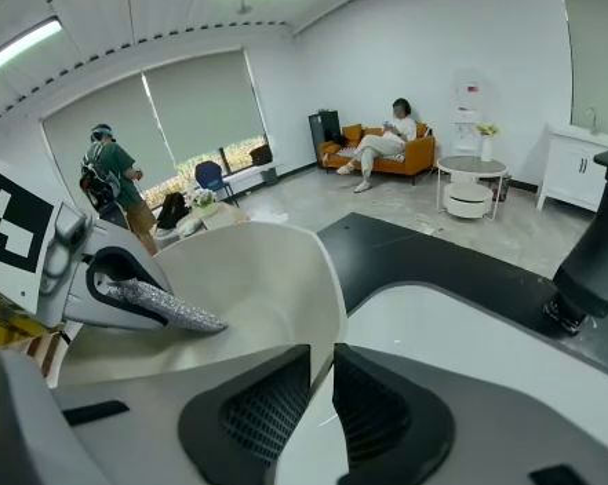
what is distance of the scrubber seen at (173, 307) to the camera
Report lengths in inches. I'd estimate 7.1 inches.
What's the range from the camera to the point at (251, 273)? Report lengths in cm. Approximately 24.5 centimeters.
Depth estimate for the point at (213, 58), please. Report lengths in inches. That's 105.2 inches.
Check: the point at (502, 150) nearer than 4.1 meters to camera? yes
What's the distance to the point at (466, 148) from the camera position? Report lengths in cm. The camera is 180.0 centimeters from the point at (466, 148).
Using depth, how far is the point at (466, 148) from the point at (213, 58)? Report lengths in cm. About 399.1 centimeters, straight-line.
